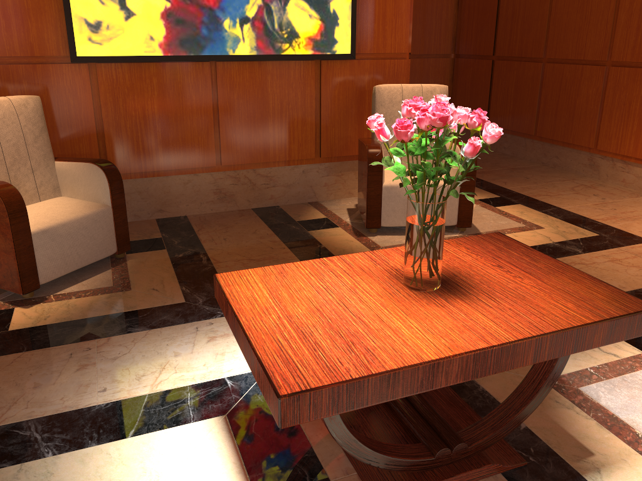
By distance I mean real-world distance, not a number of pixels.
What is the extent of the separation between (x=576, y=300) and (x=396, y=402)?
67cm

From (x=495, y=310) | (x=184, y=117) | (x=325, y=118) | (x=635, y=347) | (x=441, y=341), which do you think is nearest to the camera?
(x=441, y=341)

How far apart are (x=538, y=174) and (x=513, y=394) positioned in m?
4.14

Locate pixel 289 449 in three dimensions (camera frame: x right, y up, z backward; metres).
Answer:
(-0.10, -0.76, -1.82)

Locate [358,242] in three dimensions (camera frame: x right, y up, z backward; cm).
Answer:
(25, -16, -367)

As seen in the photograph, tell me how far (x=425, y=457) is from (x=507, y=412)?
319mm

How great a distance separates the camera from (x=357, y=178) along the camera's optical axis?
4.66 meters

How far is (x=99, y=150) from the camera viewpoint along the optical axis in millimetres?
3836

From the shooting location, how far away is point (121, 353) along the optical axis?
2370 mm

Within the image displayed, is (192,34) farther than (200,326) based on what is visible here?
Yes

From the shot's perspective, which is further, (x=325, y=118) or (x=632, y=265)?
(x=325, y=118)

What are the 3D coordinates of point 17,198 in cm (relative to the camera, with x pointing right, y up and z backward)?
(-149, 10, -272)

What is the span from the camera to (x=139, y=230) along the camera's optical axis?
3.88 metres

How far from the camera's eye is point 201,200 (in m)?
4.22

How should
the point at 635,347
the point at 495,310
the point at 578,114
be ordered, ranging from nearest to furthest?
the point at 495,310 → the point at 635,347 → the point at 578,114

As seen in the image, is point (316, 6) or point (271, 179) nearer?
point (316, 6)

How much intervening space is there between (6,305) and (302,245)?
1.70 metres

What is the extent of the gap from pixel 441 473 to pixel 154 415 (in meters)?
1.01

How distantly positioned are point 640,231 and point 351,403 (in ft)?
11.1

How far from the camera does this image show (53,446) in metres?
1.83

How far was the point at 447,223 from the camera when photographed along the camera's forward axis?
12.5ft

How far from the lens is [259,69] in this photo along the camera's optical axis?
4.06m

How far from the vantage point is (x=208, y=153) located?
13.5ft
